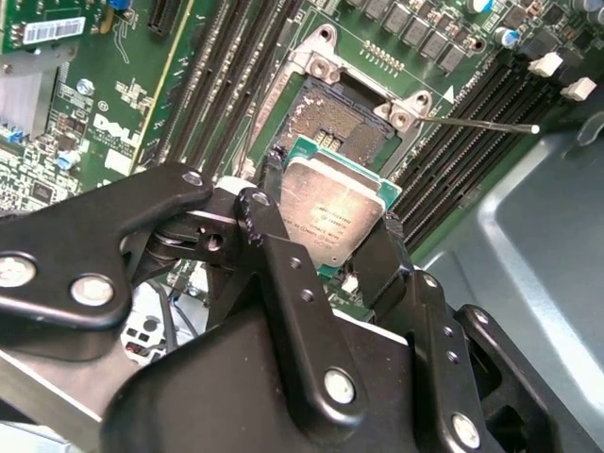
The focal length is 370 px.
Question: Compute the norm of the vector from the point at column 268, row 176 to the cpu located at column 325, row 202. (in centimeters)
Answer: roughly 2.5 centimeters

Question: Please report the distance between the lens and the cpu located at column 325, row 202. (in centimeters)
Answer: roughly 14.2 centimeters

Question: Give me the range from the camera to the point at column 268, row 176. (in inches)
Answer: roughly 5.2 inches

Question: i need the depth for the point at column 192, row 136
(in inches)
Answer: roughly 7.7 inches

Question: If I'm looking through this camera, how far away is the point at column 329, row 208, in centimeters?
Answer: roughly 14.3 centimeters

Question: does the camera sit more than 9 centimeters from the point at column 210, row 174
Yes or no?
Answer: yes

